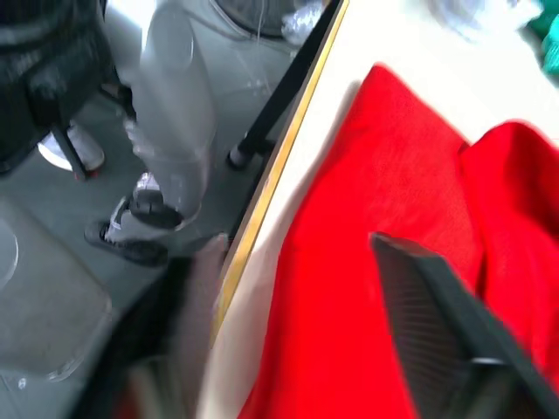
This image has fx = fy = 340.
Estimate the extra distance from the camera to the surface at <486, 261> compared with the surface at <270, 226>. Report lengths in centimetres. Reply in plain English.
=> My estimate is 3.7 cm.
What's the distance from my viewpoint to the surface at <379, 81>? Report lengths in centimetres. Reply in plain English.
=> Roughly 20.5 cm from the viewpoint.
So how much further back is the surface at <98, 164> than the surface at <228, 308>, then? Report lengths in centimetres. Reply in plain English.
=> Just about 72.1 cm.
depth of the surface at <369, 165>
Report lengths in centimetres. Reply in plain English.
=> I'd estimate 17.6 cm.
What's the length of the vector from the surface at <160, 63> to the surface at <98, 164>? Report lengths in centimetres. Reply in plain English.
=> They're about 64.8 cm apart.
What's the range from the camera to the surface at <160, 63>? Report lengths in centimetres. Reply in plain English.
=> The depth is 29.7 cm.
